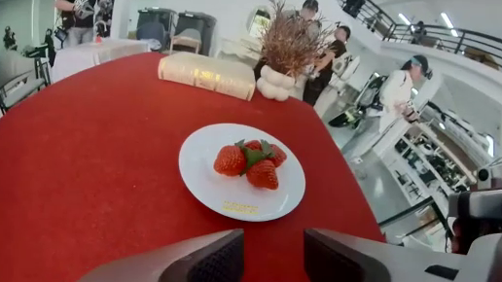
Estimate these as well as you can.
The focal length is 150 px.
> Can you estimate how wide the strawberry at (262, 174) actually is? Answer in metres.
Approximately 0.030 metres
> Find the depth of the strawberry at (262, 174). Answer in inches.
Approximately 5.5 inches
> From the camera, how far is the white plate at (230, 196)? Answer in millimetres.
Approximately 132 millimetres
